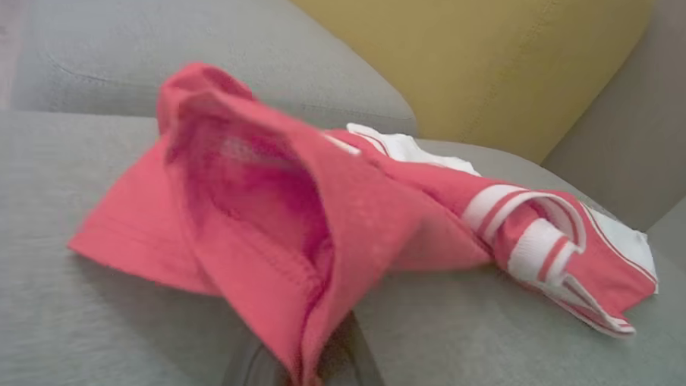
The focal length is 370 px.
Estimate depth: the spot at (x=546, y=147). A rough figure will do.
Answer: 0.79 metres
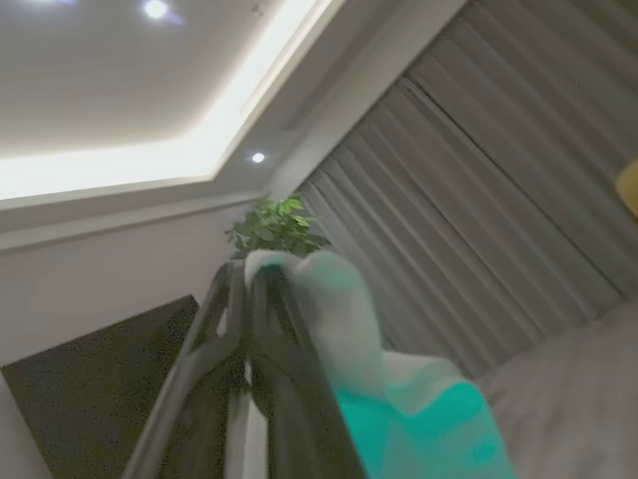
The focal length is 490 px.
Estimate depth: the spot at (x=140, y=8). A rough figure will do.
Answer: 2.14 metres
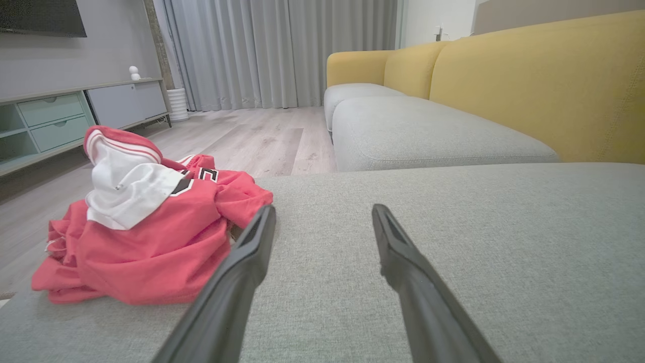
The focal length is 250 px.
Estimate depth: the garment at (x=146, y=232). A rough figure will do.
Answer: 0.21 metres
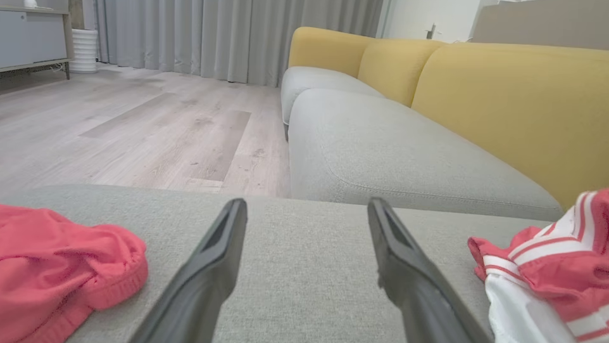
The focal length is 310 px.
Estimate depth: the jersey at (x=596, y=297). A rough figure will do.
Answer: 0.19 metres
